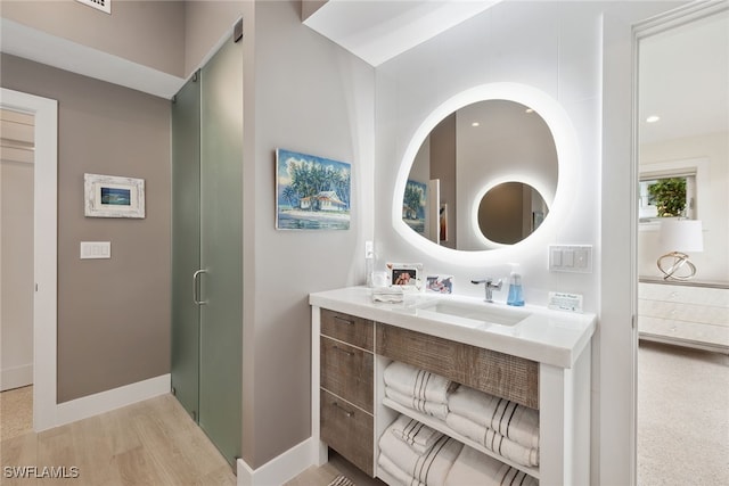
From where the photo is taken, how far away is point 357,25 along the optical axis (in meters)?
1.73

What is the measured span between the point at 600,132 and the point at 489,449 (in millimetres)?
1340

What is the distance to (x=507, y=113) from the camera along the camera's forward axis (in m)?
1.59

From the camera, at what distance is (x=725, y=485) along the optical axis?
5.04ft

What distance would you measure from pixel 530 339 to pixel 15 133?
3.96 m

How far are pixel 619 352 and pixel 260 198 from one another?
1.70 m

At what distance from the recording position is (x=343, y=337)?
1589mm

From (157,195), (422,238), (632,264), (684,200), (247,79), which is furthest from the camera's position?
(684,200)

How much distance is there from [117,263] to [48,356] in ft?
2.33

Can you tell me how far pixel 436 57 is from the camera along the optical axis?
1836 mm

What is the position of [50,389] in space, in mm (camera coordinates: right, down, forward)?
(-2101, 984, 2045)

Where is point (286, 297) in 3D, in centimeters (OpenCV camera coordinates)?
(-42, 29, 164)

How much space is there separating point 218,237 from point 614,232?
200 cm

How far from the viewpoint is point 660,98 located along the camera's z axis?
2.37 metres

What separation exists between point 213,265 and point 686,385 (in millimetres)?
3749

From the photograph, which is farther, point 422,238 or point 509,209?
point 422,238

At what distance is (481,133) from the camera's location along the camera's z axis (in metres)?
1.70

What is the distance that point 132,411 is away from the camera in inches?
89.3

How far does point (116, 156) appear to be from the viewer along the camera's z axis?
2318 millimetres

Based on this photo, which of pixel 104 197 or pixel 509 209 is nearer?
pixel 509 209

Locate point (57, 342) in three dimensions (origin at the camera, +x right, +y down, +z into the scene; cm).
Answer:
(-210, 68, 209)

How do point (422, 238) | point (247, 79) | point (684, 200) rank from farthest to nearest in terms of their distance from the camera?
1. point (684, 200)
2. point (422, 238)
3. point (247, 79)

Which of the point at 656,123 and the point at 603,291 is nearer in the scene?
the point at 603,291
